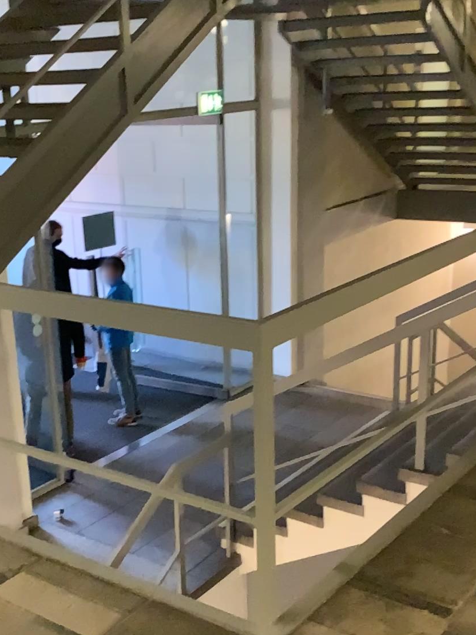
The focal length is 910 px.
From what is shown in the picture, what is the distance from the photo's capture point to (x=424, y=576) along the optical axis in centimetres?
280

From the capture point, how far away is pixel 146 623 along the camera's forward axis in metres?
2.56

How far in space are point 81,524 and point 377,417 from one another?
1.09 metres

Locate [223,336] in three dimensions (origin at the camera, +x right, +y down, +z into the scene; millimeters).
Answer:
(-39, 50, 2410)

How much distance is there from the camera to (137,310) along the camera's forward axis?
260 cm

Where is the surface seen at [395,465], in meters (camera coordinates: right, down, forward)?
(0.54, 0.51, 3.17)

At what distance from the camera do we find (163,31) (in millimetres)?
4771

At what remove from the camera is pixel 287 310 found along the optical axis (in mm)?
2505

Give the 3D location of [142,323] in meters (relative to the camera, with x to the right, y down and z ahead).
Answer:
(-0.27, 0.02, 2.55)

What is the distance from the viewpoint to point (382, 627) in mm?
2532

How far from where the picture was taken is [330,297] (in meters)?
2.67

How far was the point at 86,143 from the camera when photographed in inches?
185

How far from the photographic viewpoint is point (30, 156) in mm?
4400
